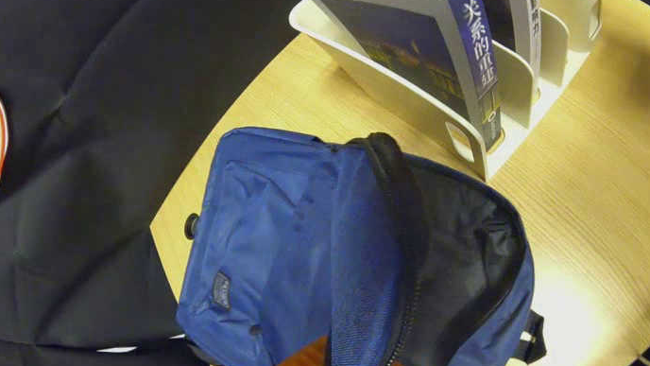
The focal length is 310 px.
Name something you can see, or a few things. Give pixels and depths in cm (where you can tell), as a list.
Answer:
- wooden table (624, 184)
- blue schoolbag (264, 241): 36.7 cm

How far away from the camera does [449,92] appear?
26.7 cm

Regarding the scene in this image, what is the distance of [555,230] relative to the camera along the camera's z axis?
0.824 feet

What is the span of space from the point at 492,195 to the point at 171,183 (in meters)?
0.613

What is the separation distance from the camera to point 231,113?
1.928ft

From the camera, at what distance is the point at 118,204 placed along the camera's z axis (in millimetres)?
532

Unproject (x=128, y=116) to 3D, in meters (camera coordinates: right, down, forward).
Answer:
(-0.339, -0.142, 0.438)

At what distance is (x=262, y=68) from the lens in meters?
0.577

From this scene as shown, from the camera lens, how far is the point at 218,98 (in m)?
0.561

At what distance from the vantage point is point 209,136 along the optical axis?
596 mm

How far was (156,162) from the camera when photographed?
551 mm

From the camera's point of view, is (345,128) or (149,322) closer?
(345,128)

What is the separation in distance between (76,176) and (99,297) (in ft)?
1.265

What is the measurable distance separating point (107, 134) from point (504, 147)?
605 millimetres

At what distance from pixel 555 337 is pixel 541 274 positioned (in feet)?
0.269

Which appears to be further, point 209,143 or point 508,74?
point 209,143

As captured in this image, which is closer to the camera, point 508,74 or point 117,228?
point 508,74

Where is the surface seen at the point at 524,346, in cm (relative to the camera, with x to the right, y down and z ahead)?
(21.4, 18.8, 22.2)
